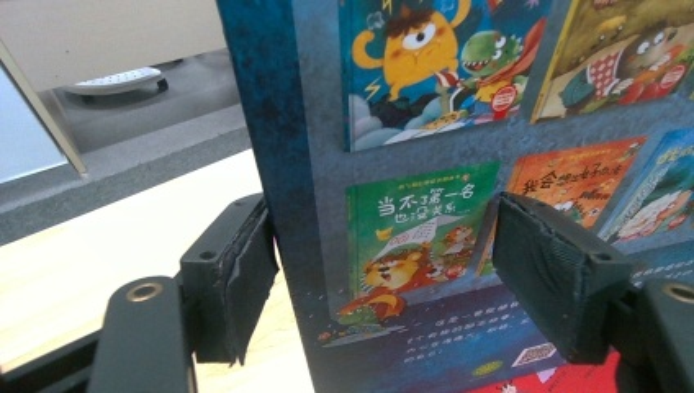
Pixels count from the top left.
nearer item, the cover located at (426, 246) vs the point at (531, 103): point at (531, 103)
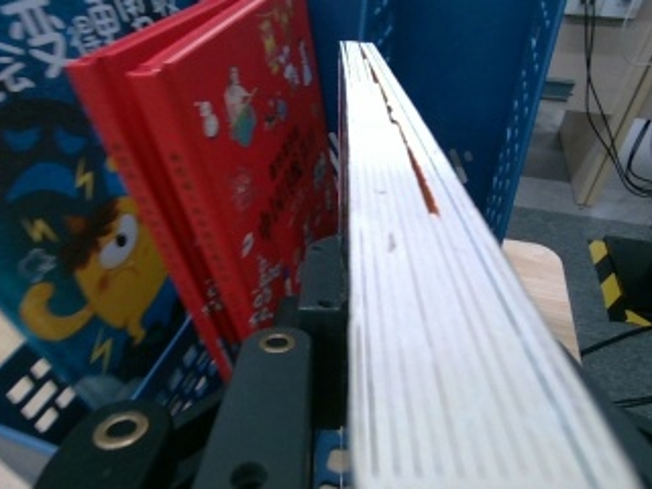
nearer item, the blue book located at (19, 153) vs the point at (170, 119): point at (170, 119)
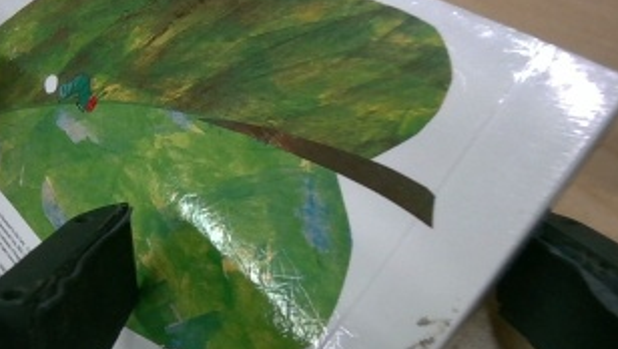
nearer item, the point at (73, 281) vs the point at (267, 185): point at (73, 281)
